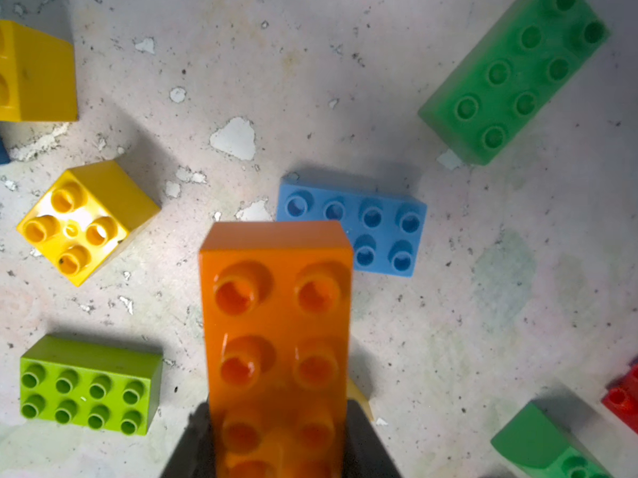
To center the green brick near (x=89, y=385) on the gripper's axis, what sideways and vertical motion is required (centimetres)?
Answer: To line the gripper up with the green brick near (x=89, y=385) in its own frame, it should move 8.8 centimeters left and 6.0 centimeters down.
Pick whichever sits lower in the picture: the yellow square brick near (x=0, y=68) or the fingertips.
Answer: The fingertips are lower in the picture.
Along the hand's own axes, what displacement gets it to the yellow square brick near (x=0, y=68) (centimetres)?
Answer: The arm brings its fingertips to the yellow square brick near (x=0, y=68) by translating the gripper 9.4 centimeters left, 7.4 centimeters up and 6.7 centimeters forward.
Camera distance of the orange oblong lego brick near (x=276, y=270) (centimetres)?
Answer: The camera's distance to the orange oblong lego brick near (x=276, y=270) comes out to 7.2 centimeters.
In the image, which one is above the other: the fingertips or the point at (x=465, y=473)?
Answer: The fingertips appear above the point at (x=465, y=473) in the image.
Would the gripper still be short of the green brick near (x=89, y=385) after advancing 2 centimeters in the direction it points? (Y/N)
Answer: Y
